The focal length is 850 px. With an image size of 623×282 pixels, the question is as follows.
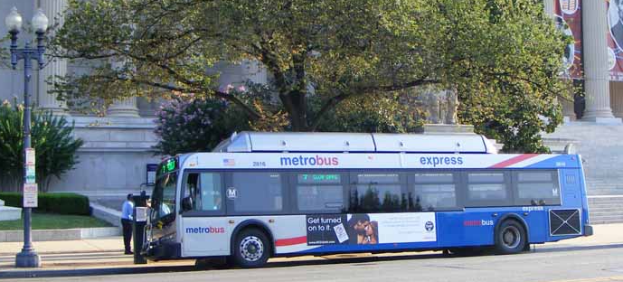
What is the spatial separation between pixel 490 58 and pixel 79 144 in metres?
23.4

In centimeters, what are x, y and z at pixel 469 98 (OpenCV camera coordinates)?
(461, -123, 2464)

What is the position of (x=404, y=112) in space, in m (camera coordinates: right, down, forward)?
(2.98, -0.91, 27.01)

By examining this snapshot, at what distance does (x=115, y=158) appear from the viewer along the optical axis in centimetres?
4292

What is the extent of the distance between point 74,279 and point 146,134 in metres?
27.2

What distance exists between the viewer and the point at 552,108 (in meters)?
36.8

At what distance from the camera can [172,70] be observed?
23.4 metres

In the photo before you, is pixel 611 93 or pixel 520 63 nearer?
pixel 520 63

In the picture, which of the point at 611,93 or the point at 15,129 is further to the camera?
the point at 611,93

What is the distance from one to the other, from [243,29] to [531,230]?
31.1 ft

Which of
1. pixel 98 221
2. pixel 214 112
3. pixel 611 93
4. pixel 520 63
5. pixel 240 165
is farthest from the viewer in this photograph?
pixel 611 93

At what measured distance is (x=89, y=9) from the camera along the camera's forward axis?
74.6ft

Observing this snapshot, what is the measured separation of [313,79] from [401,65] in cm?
265

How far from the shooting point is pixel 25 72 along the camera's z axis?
19.7 m

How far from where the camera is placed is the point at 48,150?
1486 inches

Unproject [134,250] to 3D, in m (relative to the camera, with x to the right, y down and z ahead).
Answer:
(-4.33, 2.68, 20.64)

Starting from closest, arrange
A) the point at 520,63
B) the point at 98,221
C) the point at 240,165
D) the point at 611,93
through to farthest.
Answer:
the point at 240,165 < the point at 520,63 < the point at 98,221 < the point at 611,93

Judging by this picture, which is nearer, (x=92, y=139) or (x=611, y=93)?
(x=92, y=139)

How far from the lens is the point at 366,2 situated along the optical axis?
70.2 ft

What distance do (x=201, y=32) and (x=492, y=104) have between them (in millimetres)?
8772

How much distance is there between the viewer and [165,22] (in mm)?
22636

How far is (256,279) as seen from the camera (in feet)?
50.7

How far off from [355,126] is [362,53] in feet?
37.2
